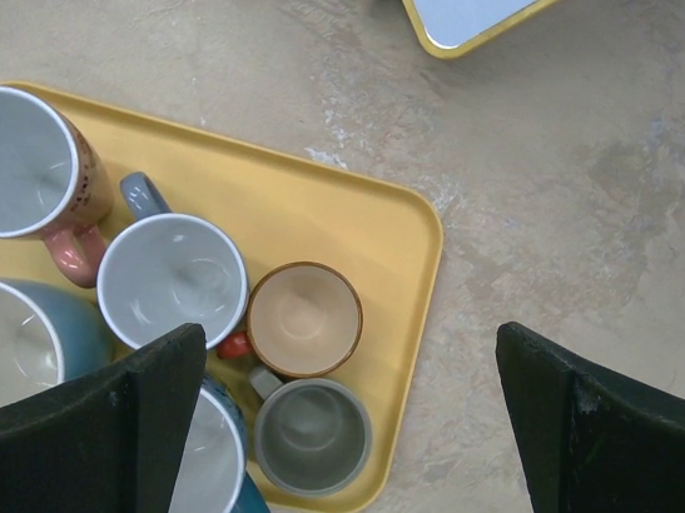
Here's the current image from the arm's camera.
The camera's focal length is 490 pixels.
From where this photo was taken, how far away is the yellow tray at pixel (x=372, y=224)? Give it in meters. About 0.336m.
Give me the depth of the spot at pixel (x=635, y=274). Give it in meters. About 0.360m.
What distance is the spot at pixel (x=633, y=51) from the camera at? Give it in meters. About 0.370m.
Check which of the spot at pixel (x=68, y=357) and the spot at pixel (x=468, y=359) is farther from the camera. The spot at pixel (x=468, y=359).
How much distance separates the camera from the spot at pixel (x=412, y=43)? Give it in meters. About 0.349m.
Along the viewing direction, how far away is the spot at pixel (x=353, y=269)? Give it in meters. About 0.332m.
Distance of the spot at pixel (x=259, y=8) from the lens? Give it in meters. About 0.338m.
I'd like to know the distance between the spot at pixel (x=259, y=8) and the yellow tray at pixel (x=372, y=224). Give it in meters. About 0.164m.
